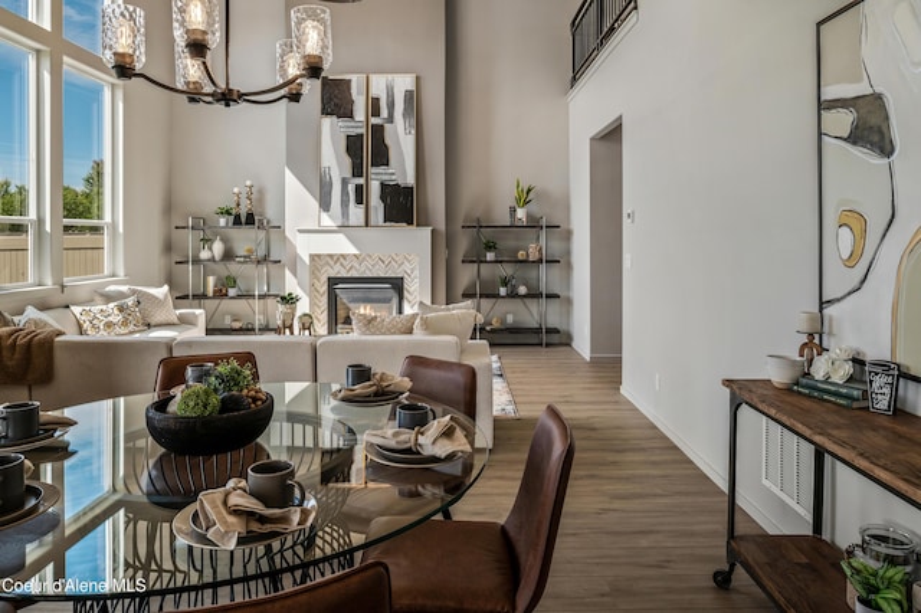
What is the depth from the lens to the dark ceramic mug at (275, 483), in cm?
127.1
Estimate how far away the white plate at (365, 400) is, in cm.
222.9
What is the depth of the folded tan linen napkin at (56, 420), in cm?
190.5
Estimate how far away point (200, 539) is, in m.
1.188
